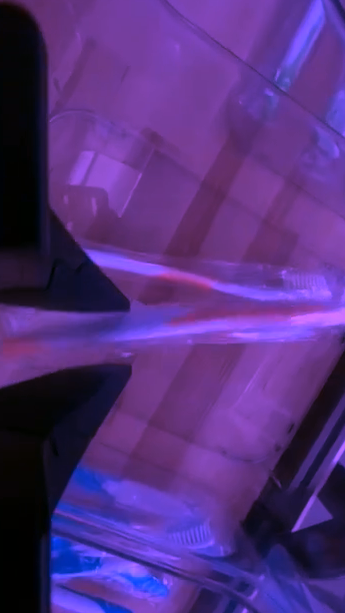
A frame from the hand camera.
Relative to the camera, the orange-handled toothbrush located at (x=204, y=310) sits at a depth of 18.8cm.
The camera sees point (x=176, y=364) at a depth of 19.9cm.
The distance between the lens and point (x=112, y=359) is 19.2cm.
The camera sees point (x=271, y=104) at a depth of 18.7cm.
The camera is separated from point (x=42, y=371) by 18.5cm.
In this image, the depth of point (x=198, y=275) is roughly 19.5cm.
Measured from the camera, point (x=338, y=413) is 20.8cm away.
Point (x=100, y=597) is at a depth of 20.7cm.
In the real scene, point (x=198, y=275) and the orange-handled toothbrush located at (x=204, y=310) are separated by 2.3cm, point to point.
